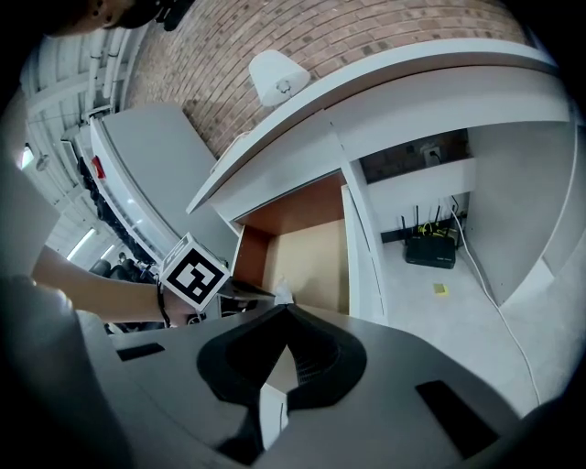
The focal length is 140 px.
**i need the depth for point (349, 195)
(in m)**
About 0.199 metres.

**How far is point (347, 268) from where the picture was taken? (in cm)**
It's 24.9 centimetres away.

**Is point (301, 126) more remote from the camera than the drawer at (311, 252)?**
no

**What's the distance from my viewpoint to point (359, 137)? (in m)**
It's 0.139 metres away.

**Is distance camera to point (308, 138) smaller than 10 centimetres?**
no

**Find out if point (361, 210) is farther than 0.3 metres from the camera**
no

